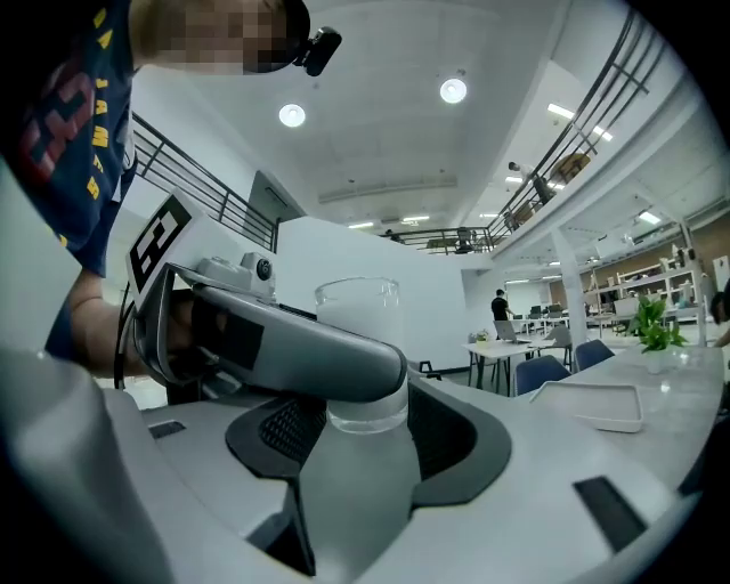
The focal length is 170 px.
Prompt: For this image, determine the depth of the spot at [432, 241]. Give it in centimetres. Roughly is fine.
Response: Roughly 502 centimetres from the viewpoint.

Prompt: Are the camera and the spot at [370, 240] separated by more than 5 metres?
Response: no

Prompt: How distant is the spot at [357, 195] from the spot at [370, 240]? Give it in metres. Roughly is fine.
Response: approx 3.85 metres

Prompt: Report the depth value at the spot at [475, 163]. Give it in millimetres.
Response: Estimated at 4001 millimetres.

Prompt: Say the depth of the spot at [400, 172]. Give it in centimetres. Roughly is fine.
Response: 523 centimetres, roughly.

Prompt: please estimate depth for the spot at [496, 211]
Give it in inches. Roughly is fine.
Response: The depth is 243 inches.

